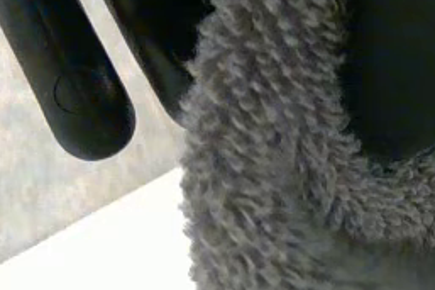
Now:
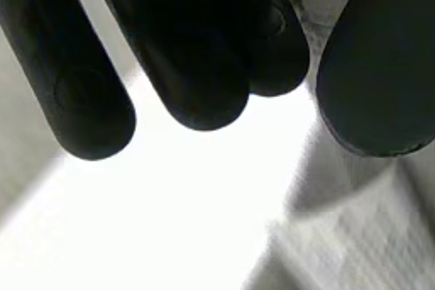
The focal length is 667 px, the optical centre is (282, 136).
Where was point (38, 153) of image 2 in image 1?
out of view
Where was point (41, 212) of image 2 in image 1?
out of view
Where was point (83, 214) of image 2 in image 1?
out of view
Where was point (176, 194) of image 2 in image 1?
out of view
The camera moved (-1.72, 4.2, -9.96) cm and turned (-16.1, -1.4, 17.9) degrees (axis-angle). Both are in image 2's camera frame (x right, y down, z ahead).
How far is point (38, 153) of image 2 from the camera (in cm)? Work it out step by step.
Same point in image 1: out of view, so can't triangulate
Estimated depth ~ 72.1 cm
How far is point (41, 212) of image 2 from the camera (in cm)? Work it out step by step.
Same point in image 1: out of view, so can't triangulate
Estimated depth ~ 67.1 cm
